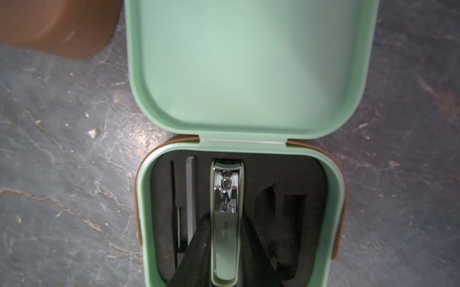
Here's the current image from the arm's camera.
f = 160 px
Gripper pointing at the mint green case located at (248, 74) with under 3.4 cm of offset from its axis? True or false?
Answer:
False.
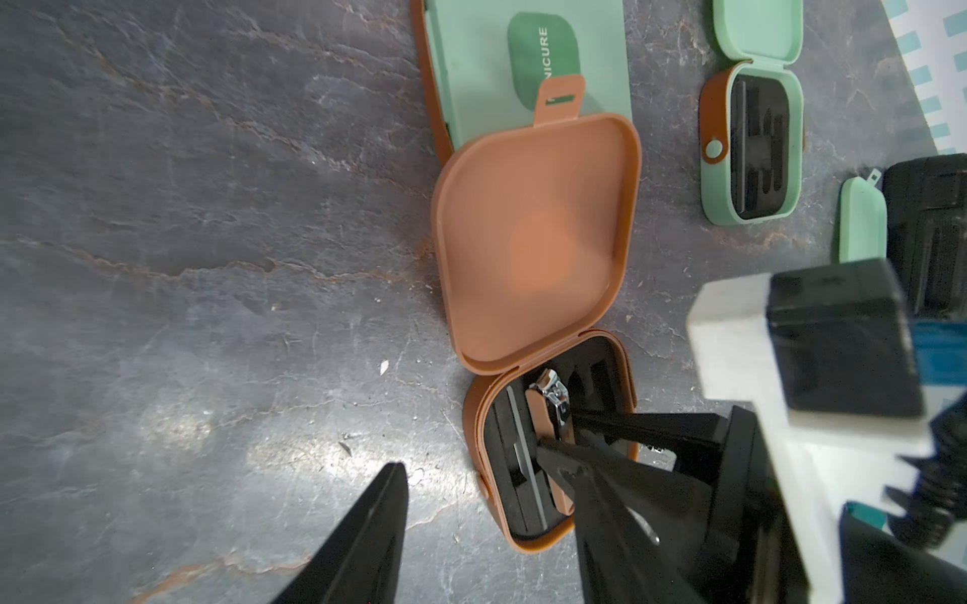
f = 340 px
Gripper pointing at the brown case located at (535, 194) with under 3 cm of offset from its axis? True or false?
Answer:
False.
